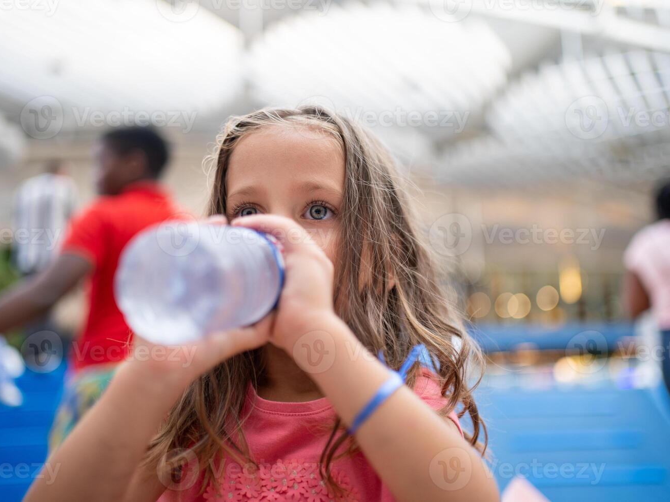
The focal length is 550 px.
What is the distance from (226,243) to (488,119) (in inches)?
206

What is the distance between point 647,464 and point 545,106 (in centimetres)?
254

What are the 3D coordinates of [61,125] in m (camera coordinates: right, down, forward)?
(-3.56, -1.64, 7.25)

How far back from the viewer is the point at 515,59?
499 cm

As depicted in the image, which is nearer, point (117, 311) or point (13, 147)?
point (117, 311)

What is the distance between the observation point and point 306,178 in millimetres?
700

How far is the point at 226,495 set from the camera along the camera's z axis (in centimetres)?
66

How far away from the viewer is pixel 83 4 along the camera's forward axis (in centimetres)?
334

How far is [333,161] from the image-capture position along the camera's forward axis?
0.76 metres

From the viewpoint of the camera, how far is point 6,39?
3875mm

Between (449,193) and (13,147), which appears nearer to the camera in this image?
(13,147)

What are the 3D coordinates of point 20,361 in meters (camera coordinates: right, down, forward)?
(-2.33, 0.82, 4.15)

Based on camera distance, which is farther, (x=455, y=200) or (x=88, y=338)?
(x=455, y=200)

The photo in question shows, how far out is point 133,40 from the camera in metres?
3.73

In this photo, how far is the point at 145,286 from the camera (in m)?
0.43

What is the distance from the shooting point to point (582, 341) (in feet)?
15.8

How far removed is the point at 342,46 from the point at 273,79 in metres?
0.84

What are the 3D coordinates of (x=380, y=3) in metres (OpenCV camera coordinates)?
(0.27, -1.45, 3.21)

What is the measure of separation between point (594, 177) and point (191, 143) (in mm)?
5650

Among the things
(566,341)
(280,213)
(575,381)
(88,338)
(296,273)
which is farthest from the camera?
(566,341)

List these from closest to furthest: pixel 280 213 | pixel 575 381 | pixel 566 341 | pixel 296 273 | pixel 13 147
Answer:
pixel 296 273 → pixel 280 213 → pixel 575 381 → pixel 566 341 → pixel 13 147

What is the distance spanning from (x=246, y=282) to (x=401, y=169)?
0.62 metres

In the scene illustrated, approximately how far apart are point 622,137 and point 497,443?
8.22ft
